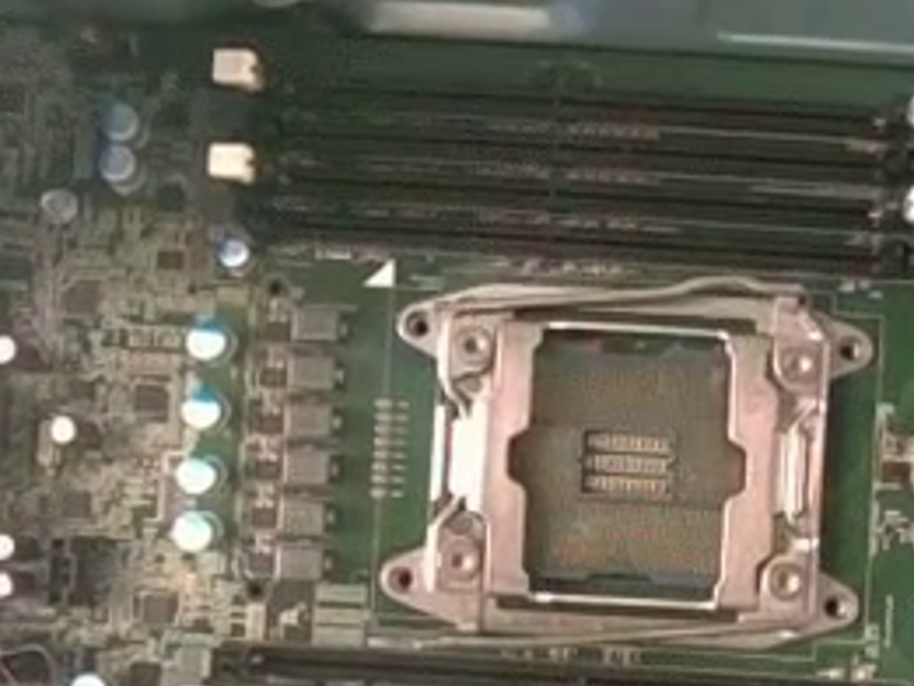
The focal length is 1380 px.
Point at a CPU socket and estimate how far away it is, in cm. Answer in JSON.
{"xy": [625, 432], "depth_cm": 30.3}
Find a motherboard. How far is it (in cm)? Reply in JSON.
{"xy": [555, 484], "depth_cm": 30.2}
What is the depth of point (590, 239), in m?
0.305
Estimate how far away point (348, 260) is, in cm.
30.9
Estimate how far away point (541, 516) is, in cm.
30.2
